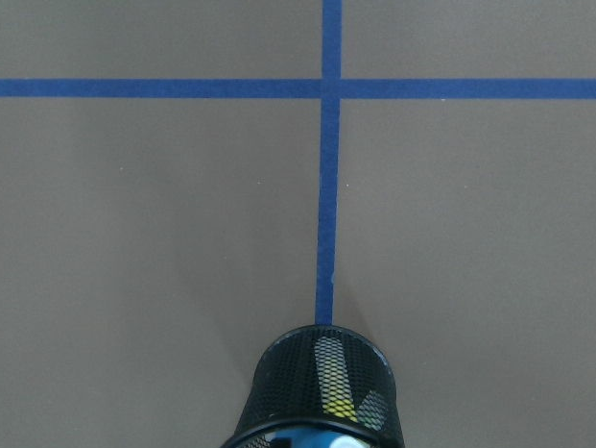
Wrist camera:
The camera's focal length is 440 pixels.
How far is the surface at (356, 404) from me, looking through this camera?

Roughly 7.6 inches from the viewpoint.

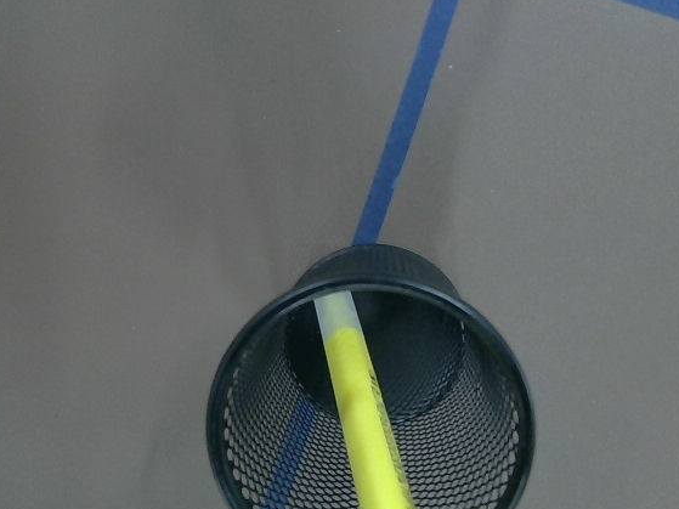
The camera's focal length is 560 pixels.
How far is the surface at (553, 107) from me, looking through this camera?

Roughly 9.0 inches from the viewpoint.

